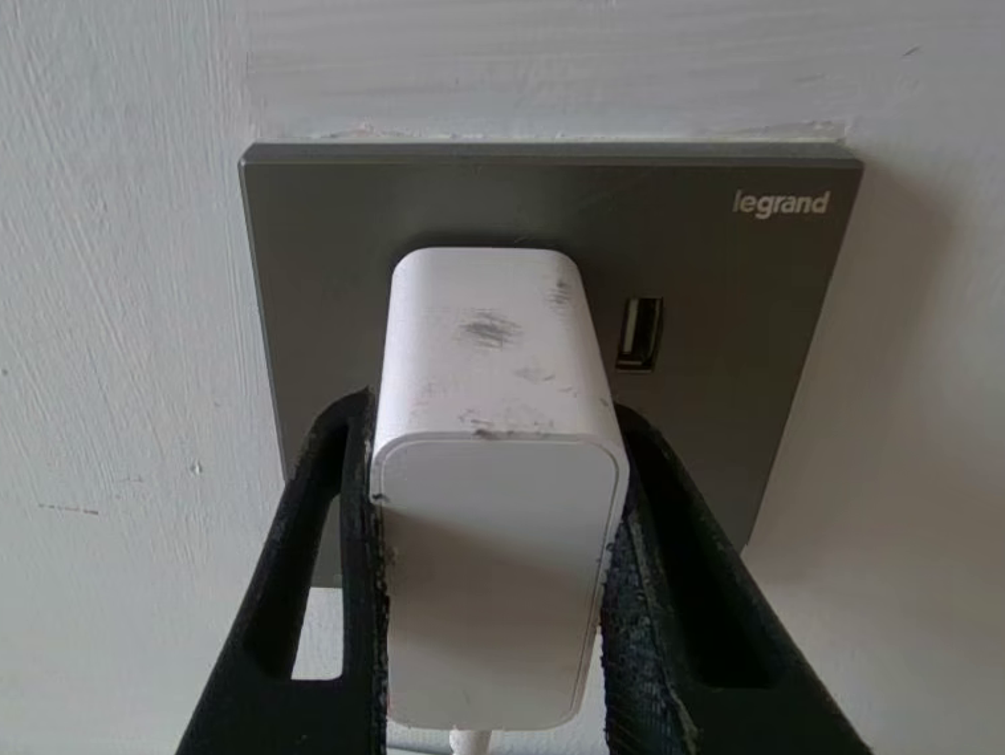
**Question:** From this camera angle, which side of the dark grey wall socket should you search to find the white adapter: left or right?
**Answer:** Left

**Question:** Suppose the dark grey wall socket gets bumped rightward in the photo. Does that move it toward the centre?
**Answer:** No

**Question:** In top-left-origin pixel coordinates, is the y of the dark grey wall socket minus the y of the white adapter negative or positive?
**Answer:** Negative

